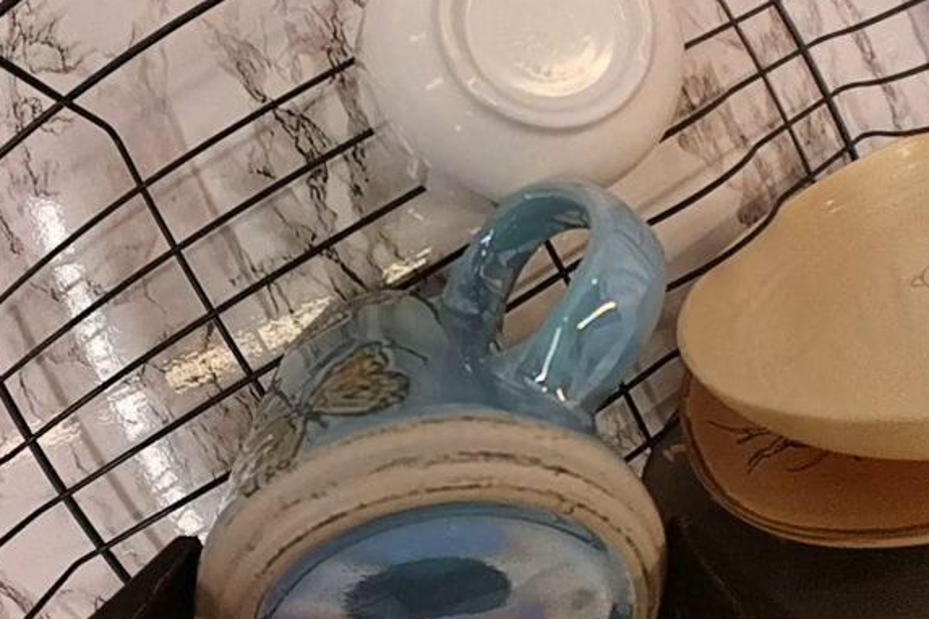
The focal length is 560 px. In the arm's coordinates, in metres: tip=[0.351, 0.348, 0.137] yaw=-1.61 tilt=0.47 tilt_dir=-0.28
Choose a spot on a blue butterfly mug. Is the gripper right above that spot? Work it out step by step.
Blue butterfly mug: at (433, 519)
Going straight down, the gripper lands at: (431, 566)
Offset right in the picture ≈ -0.003 m
Offset up in the picture ≈ 0.020 m
Picture right, in the arm's axes = (cos(yaw), sin(yaw)) = (cos(-1.61), sin(-1.61)) = (-0.039, -0.999)
Picture up, in the arm's axes = (-sin(yaw), cos(yaw)) = (0.999, -0.039)
Move = offset right × picture right + offset up × picture up = -0.003 × (-0.039, -0.999) + 0.020 × (0.999, -0.039) = (0.020, 0.002) m
Target = tip + move = (0.351, 0.348) + (0.020, 0.002) = (0.371, 0.350) m
Distance to move = √(0.020² + 0.002²) = 0.02010 m
Lined up (within 0.02 m)? 0.02010 ≥ 0.02, so no
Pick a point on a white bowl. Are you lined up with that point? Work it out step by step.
White bowl: at (522, 44)
Going straight down, the gripper lands at: (431, 566)
Offset right in the picture ≈ 0.030 m
Offset up in the picture ≈ 0.115 m
Picture right, in the arm's axes = (cos(yaw), sin(yaw)) = (cos(-1.61), sin(-1.61)) = (-0.039, -0.999)
Picture up, in the arm's axes = (-sin(yaw), cos(yaw)) = (0.999, -0.039)
Move = offset right × picture right + offset up × picture up = 0.030 × (-0.039, -0.999) + 0.115 × (0.999, -0.039) = (0.114, -0.034) m
Target = tip + move = (0.351, 0.348) + (0.114, -0.034) = (0.465, 0.314) m
Distance to move = √(0.114² + (-0.034)²) = 0.119 m
Lined up (within 0.02 m)? 0.119 ≥ 0.02, so no
